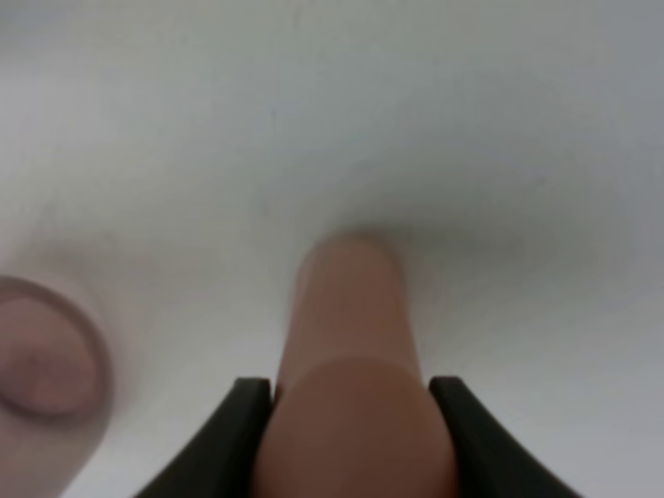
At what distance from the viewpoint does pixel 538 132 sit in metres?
0.153

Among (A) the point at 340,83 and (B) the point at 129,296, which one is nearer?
(A) the point at 340,83

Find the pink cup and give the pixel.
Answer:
(42, 363)

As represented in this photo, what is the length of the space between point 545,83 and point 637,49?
0.021 m

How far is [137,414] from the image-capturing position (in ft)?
0.628

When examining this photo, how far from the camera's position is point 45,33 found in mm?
165

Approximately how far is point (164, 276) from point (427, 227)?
0.075 m

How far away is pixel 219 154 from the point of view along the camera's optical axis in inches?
6.56

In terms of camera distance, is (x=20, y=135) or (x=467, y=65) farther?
(x=20, y=135)

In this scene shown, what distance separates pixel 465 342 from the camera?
17.1cm

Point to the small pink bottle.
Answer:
(353,354)

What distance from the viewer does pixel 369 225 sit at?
0.166 meters

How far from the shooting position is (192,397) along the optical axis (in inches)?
7.37

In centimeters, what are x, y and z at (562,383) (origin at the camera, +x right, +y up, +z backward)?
(6.2, -3.5, -16.9)

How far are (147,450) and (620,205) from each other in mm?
152

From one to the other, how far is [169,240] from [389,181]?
0.208 feet

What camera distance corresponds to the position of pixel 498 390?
17.3 cm

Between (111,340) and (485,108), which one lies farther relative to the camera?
(111,340)

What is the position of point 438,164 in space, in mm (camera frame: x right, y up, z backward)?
(27, 23, -159)
